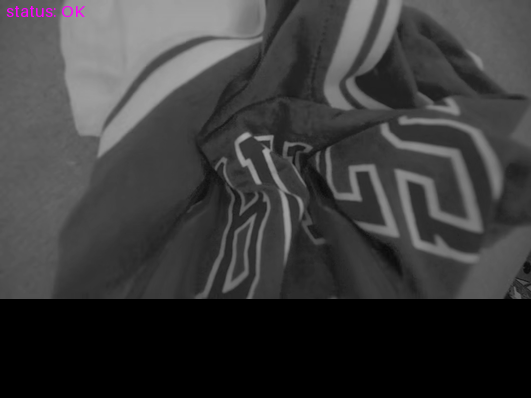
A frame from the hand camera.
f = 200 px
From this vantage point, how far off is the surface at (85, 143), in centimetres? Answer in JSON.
{"result_cm": 11.6}

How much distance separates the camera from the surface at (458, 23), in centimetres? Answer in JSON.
{"result_cm": 16.7}

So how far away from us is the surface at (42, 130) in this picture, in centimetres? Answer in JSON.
{"result_cm": 11.5}

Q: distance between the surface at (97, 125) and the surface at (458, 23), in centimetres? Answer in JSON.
{"result_cm": 28.6}

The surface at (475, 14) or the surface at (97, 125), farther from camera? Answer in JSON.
{"result": "surface at (475, 14)"}

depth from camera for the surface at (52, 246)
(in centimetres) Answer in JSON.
{"result_cm": 10.6}

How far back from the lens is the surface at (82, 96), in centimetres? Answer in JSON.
{"result_cm": 12.0}

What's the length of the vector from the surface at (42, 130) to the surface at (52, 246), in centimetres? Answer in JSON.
{"result_cm": 6.7}

